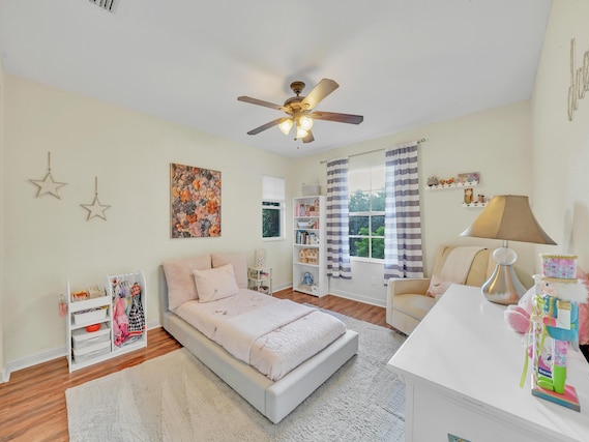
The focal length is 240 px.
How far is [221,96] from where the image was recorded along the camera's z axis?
239 cm

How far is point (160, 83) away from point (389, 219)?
3.18m

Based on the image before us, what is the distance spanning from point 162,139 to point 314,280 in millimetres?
3264

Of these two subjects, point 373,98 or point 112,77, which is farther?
point 373,98

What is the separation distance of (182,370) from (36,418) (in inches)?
36.2

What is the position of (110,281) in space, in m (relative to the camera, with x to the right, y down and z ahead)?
(-1.82, 0.59, 2.28)

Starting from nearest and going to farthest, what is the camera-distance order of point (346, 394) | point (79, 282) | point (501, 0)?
point (501, 0) → point (346, 394) → point (79, 282)

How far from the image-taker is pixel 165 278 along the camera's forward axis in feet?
9.38

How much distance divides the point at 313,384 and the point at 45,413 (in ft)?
6.11

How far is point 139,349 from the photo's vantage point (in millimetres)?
2367

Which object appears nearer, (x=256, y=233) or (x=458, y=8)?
(x=458, y=8)

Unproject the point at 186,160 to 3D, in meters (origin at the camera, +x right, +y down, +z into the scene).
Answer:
(-1.43, -0.79, 3.12)

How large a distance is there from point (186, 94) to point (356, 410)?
303 centimetres

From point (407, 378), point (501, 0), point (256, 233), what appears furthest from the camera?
point (256, 233)

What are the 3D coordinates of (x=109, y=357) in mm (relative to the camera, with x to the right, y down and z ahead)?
(-1745, 1280, 2177)

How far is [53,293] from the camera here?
7.05ft

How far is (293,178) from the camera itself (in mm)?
4713

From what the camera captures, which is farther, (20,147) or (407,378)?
(20,147)

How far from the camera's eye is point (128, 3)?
1.35 m

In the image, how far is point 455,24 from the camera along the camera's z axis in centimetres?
163

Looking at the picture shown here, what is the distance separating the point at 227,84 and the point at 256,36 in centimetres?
64

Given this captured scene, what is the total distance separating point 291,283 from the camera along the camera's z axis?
4638 millimetres

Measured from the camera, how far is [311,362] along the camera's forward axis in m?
1.87
